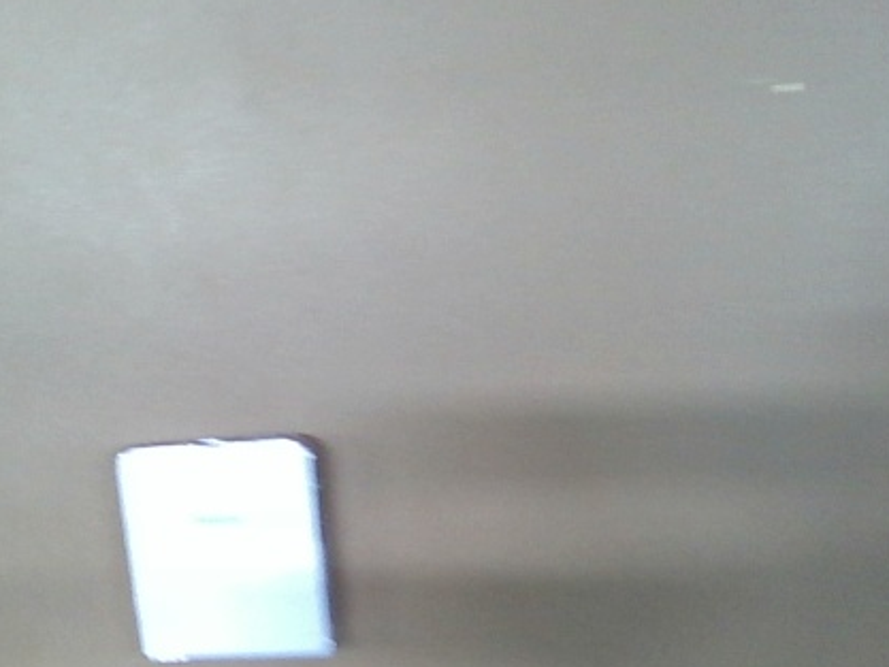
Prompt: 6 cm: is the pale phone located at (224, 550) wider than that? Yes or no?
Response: yes

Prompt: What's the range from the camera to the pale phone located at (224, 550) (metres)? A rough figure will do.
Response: 0.33

